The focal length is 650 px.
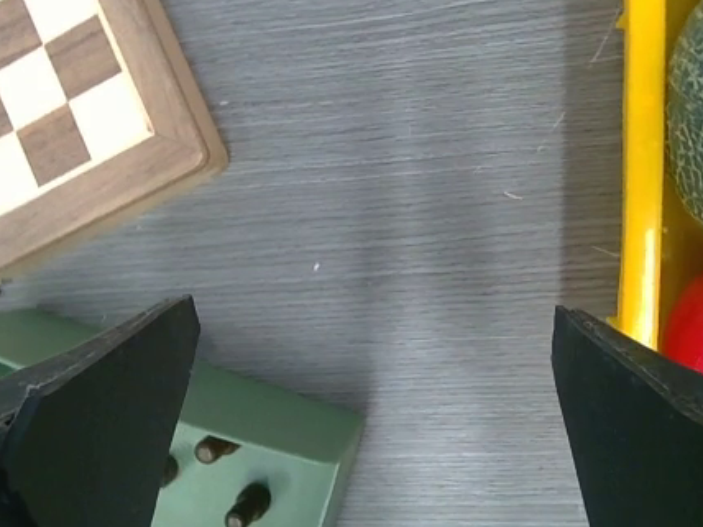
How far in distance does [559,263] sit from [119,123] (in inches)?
8.17

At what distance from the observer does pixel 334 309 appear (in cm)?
30.3

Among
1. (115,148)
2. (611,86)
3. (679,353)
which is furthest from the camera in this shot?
(115,148)

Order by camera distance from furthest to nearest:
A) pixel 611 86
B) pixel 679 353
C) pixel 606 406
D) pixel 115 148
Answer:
pixel 115 148 > pixel 611 86 > pixel 679 353 > pixel 606 406

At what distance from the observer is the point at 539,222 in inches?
11.06

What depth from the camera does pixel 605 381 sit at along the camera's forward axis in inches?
4.47

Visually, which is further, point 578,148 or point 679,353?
point 578,148

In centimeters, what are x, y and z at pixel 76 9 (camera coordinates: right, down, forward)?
(-12.6, -11.7, 29.6)

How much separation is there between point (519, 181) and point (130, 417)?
0.210 metres

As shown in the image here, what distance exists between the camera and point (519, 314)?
0.284 metres

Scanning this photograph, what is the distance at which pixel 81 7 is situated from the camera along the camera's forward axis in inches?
11.65

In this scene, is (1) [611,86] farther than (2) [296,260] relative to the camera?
No

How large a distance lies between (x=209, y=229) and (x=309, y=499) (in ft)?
0.451

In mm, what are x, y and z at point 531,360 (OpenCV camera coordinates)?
(80, 43, 284)

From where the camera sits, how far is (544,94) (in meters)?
0.278

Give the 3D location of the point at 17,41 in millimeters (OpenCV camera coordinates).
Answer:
(-157, -104, 304)

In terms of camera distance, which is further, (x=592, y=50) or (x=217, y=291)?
(x=217, y=291)

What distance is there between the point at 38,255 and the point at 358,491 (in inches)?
7.43

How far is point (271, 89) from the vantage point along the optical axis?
304mm

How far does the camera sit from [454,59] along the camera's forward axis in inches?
11.24

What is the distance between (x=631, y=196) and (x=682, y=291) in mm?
52

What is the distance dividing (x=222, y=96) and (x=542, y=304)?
179 millimetres

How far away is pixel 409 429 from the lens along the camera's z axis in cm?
29.7
